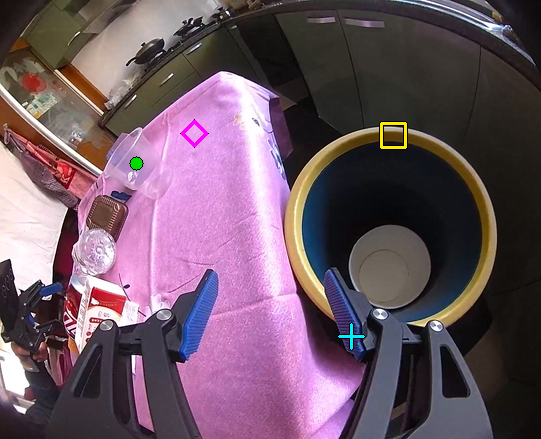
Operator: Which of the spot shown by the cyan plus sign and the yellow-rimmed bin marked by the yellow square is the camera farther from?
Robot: yellow-rimmed bin marked by the yellow square
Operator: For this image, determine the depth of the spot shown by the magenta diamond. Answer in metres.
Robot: 0.290
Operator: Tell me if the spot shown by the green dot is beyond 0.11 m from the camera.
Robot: yep
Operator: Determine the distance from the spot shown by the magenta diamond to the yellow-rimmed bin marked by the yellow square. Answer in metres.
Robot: 0.282
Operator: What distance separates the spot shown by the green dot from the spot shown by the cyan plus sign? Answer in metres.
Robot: 0.255
